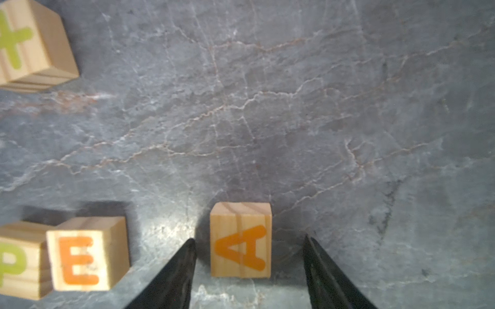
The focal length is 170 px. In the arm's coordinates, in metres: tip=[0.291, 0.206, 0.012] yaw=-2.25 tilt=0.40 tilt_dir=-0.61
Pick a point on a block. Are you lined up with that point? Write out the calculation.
Block: at (240, 239)
Where the gripper would land: (248, 250)
Gap right in the image ≈ -0.004 m
Gap up in the image ≈ 0.013 m
Image right, in the arm's axes = (cos(yaw), sin(yaw)) = (cos(-2.25), sin(-2.25)) = (-0.628, -0.778)
Image up, in the arm's axes = (-sin(yaw), cos(yaw)) = (0.778, -0.628)
Move = gap right × image right + gap up × image up = -0.004 × (-0.628, -0.778) + 0.013 × (0.778, -0.628) = (0.013, -0.005) m
Target = tip + move = (0.291, 0.206) + (0.013, -0.005) = (0.304, 0.201) m
Length of the move = √(0.013² + (-0.005)²) = 0.014 m
Lined up (within 0.02 m)? 0.014 < 0.02, so yes
